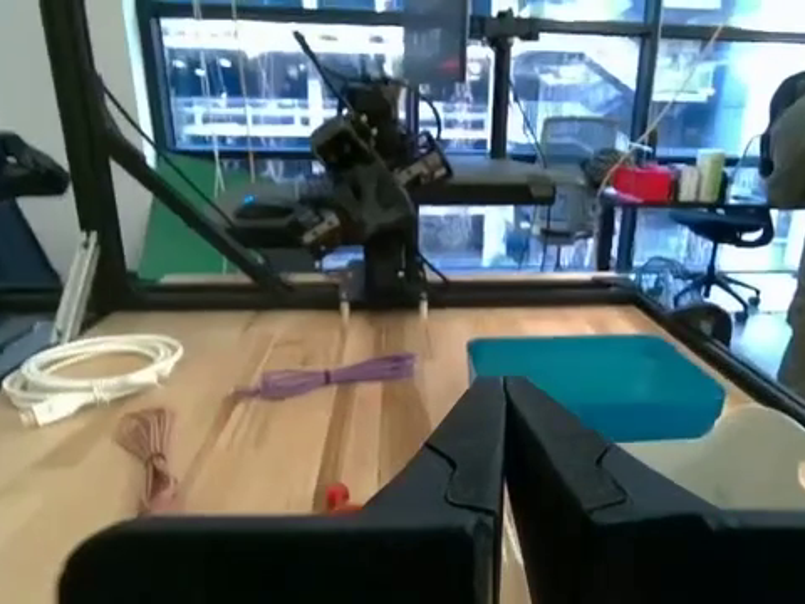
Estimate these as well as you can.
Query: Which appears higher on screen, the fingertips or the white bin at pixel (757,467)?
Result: the fingertips
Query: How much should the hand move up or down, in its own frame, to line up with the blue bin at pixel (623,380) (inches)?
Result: down by 7.6 inches
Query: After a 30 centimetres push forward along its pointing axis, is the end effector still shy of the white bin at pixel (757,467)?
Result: no
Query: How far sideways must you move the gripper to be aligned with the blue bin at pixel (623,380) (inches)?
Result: right by 5.7 inches
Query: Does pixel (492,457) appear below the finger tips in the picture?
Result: yes
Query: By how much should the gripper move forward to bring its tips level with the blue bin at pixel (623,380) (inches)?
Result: 14.2 inches
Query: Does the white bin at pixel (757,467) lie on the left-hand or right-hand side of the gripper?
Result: right
